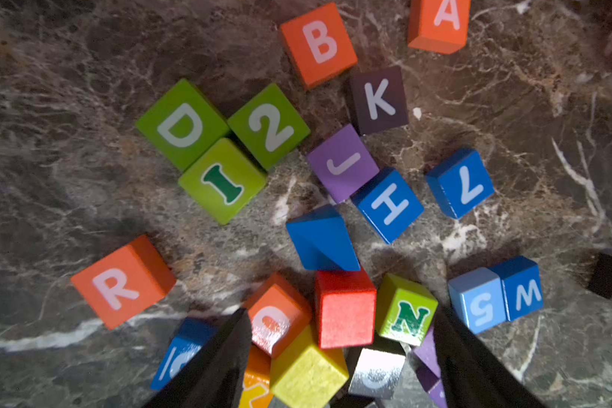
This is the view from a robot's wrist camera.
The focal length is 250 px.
- Is the blue block @ column 458, row 181 closer to the image's right edge than to its left edge?
= yes
- In the picture, is moving to the blue block @ column 458, row 181 from the centre a move away from or towards the left edge?
= away from
